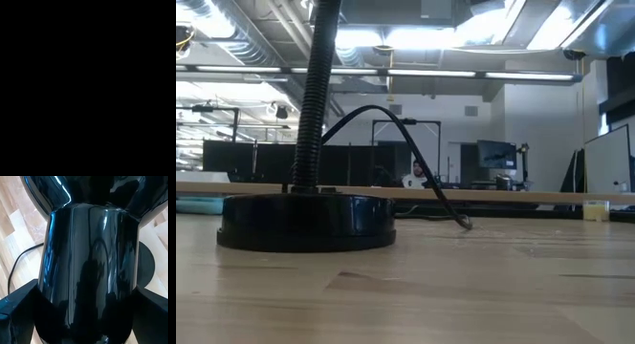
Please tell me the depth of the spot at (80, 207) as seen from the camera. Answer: 0.075 m.
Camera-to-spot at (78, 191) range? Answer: 0.073 m.
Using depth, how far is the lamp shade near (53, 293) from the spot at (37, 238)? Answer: 0.372 m.
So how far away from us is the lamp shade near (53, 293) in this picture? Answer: 0.076 m.
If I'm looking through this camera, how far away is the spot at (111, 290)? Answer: 0.077 m.
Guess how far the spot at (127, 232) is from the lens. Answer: 0.082 m.
